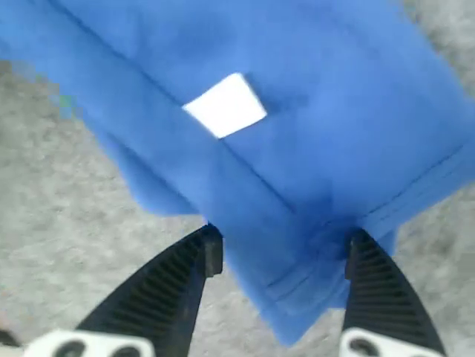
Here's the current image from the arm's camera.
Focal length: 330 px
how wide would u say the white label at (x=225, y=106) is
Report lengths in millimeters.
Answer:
Approx. 25 mm.
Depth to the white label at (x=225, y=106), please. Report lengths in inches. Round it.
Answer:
Approx. 5 in.
